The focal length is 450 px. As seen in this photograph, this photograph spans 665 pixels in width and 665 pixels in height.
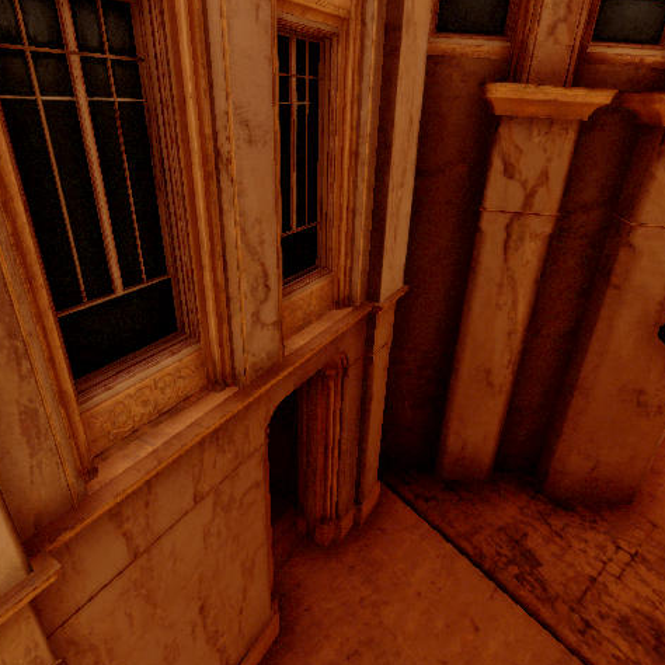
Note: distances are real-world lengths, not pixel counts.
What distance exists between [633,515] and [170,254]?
9928 millimetres

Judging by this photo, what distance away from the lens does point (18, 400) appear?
8.98ft

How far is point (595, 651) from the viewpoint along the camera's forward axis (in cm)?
669

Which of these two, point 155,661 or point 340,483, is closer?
point 155,661

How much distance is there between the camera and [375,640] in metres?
6.89

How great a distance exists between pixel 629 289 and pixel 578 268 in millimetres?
866

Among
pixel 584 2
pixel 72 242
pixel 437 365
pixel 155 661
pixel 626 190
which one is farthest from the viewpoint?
pixel 437 365

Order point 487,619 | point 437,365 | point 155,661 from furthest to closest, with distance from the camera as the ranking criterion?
point 437,365, point 487,619, point 155,661

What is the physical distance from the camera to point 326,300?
19.6 ft

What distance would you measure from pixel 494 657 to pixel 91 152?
26.3 ft

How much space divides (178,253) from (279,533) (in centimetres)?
617

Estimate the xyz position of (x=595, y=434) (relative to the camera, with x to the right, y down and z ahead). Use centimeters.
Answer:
(500, 190, 829)

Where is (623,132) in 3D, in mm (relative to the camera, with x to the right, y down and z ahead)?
(4424, -3042, 6388)

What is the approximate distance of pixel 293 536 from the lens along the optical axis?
27.3 feet

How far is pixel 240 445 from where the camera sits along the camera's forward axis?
480 centimetres

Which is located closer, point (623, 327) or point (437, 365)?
point (623, 327)

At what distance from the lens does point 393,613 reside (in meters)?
7.22

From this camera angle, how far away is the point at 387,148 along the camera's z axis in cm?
535

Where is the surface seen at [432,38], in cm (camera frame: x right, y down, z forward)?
(147, -429, 624)

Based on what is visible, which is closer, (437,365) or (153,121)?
(153,121)

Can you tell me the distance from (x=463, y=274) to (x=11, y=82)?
262 inches

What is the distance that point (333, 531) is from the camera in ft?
27.1

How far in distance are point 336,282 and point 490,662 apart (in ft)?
19.4
